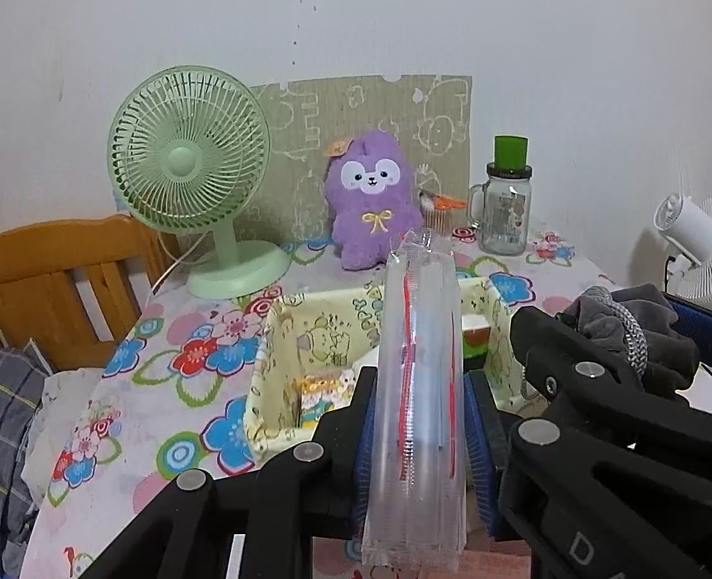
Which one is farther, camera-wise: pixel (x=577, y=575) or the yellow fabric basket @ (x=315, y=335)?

yellow fabric basket @ (x=315, y=335)

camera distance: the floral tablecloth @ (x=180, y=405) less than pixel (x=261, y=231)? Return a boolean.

true

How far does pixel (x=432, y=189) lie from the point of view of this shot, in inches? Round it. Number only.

27

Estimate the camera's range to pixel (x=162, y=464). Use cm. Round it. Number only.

30

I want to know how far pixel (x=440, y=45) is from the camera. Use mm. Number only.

551

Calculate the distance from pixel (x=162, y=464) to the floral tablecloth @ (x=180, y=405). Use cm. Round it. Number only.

8

